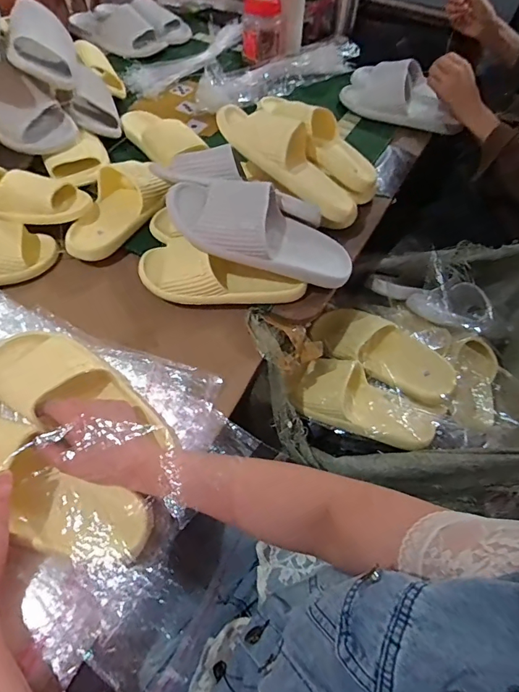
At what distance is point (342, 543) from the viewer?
413 mm

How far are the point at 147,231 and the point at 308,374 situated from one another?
35.6 cm

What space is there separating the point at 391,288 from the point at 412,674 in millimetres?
642

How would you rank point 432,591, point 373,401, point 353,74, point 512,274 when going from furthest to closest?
1. point 353,74
2. point 512,274
3. point 373,401
4. point 432,591

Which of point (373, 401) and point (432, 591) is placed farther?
point (373, 401)

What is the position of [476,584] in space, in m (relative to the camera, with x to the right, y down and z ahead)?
(0.121, 0.133, 0.241)

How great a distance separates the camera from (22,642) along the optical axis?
399mm

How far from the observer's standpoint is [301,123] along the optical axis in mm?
693

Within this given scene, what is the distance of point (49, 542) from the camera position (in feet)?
1.375

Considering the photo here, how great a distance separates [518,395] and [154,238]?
0.629m

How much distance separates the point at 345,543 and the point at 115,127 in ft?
2.754

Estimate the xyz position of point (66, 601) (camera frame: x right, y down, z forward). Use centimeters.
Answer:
(-18.5, 24.4, 41.3)

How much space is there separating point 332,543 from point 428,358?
1.337ft

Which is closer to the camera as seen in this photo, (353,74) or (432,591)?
(432,591)

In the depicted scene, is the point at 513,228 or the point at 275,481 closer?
the point at 275,481

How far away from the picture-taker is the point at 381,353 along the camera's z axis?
726 millimetres

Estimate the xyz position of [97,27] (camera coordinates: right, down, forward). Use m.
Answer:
(-0.425, -0.838, 1.137)

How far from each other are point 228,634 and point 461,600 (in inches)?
12.30

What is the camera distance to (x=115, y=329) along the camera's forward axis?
0.616 m

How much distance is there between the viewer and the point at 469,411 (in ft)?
2.294

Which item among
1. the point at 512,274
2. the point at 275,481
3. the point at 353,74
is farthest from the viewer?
the point at 353,74

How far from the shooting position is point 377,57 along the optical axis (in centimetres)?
128.4

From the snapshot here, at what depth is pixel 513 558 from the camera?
268 millimetres
